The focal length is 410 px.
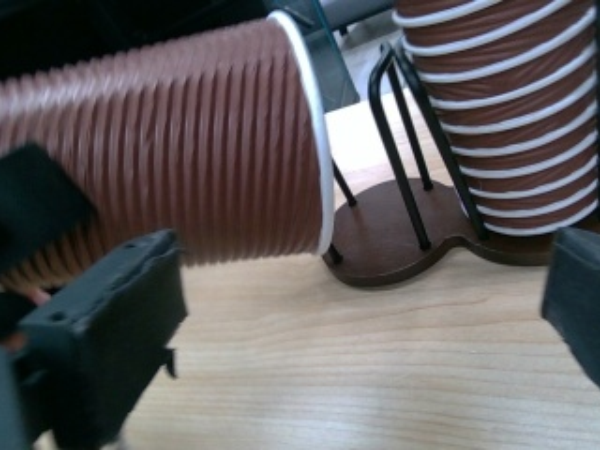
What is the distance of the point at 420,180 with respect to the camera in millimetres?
319

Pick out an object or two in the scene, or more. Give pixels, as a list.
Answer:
- black wire holder (392,233)

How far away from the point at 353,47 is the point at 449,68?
3.268 m

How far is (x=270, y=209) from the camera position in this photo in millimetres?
110

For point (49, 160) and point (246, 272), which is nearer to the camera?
point (49, 160)

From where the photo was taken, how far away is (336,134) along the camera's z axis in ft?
1.627

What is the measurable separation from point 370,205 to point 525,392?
0.181 metres

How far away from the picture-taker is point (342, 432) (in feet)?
0.683

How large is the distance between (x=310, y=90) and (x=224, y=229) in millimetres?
46

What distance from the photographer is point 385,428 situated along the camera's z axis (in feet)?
0.653

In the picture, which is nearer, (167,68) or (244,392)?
(167,68)

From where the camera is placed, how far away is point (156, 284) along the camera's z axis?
9.2cm

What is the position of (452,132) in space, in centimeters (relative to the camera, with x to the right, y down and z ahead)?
(8.0, -4.8, 20.6)

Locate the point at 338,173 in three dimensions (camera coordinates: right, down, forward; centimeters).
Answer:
(3.1, -4.1, 32.6)

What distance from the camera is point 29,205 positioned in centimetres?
8.9

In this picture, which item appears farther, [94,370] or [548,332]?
[548,332]

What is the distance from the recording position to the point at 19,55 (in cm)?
118.7

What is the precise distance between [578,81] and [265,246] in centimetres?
15.7
